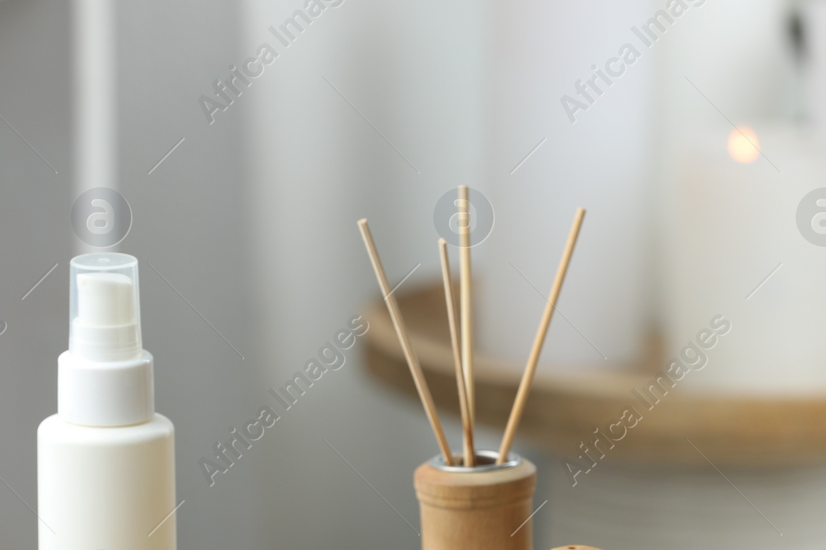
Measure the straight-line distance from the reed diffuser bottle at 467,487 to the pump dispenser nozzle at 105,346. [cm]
11.9 centimetres.

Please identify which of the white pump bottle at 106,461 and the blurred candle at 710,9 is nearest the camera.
The white pump bottle.

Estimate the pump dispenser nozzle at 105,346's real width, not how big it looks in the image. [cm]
2.4 centimetres.

